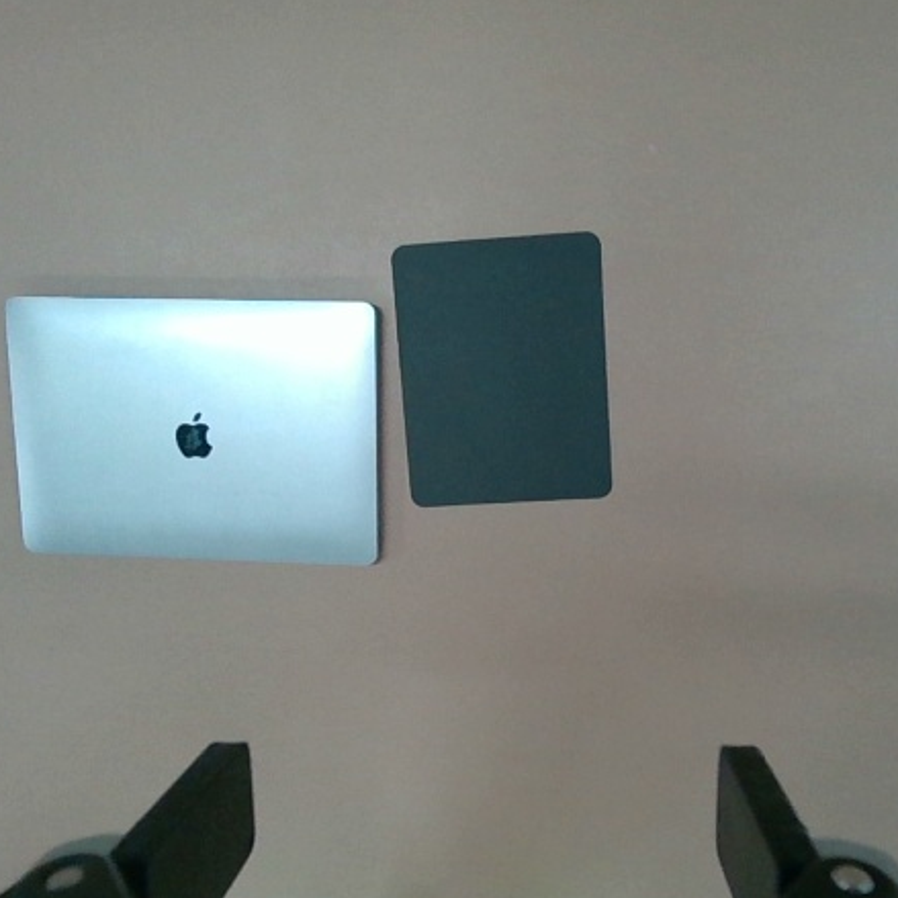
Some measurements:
Of the two upright gridlines in a rule-of-thirds overlay, which one, right or left, is closer to the silver laptop? left
Is the right half of the image free of the silver laptop? yes
